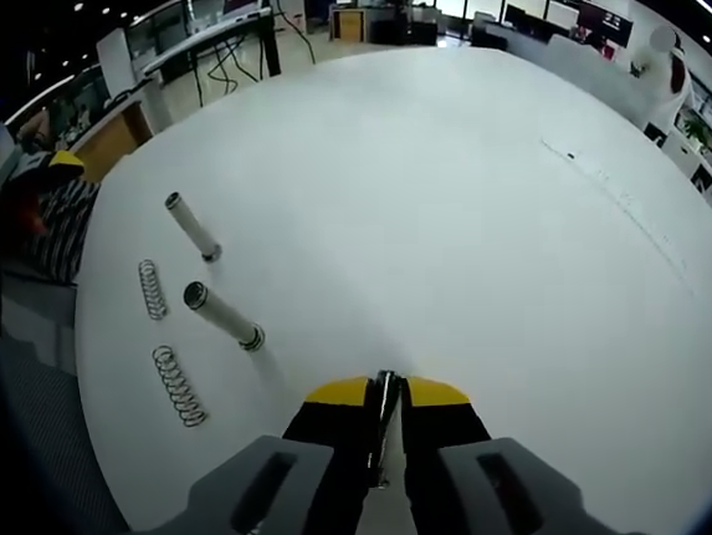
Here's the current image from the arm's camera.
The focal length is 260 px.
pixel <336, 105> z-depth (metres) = 0.296
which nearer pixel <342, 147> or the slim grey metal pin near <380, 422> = slim grey metal pin near <380, 422>
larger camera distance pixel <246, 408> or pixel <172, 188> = pixel <172, 188>
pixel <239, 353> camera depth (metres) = 0.136
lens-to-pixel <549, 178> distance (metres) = 0.200
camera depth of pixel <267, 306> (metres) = 0.151
